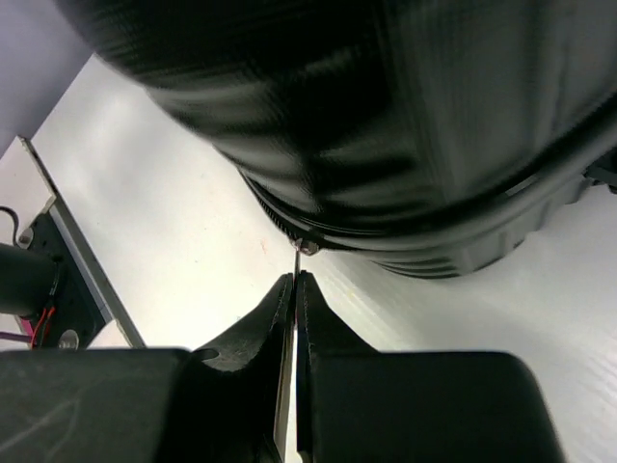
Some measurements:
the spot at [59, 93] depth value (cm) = 54
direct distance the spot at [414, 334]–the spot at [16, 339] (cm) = 40
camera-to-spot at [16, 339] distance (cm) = 39
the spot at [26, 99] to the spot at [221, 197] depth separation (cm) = 20
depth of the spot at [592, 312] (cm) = 18
